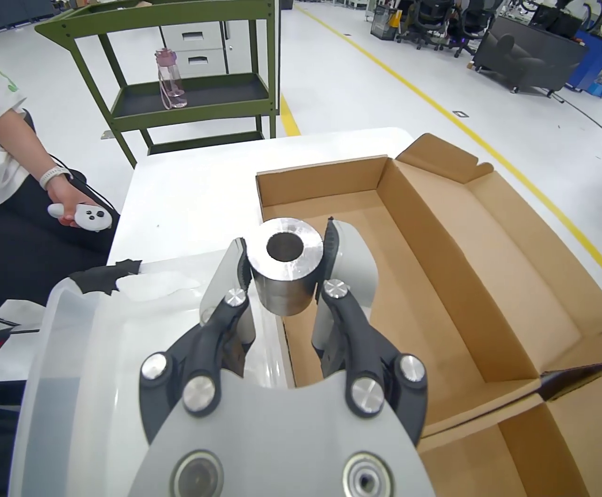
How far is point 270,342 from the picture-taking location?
25.3 cm

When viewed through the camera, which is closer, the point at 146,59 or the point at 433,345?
the point at 433,345

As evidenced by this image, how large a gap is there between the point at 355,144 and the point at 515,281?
361 mm

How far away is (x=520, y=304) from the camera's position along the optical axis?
22.0 centimetres

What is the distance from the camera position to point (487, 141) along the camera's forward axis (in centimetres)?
158.7

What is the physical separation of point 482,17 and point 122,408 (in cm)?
459.2

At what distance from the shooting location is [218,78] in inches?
41.90

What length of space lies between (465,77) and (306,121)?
220.0 cm

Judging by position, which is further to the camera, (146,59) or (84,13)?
(146,59)

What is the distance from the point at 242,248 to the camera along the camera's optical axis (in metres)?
0.113

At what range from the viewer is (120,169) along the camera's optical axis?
1373 millimetres

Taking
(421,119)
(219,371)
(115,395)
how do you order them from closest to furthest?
(219,371)
(115,395)
(421,119)

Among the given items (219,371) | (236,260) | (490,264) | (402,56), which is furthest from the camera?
(402,56)

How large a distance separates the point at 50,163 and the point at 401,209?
0.733m

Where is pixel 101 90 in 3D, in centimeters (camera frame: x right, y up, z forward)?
(-184.3, 142.1, 202.9)

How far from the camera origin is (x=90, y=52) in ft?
8.943

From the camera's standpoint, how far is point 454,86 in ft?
7.132

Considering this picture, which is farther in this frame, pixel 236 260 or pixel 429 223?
pixel 429 223

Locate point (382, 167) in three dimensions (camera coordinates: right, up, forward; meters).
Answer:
(0.142, 0.113, 0.354)

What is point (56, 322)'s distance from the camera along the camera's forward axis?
18.2 centimetres

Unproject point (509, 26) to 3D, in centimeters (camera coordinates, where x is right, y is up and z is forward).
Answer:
(230.1, 224.5, 201.6)

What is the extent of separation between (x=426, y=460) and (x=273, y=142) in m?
0.529

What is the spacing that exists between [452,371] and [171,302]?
332 millimetres
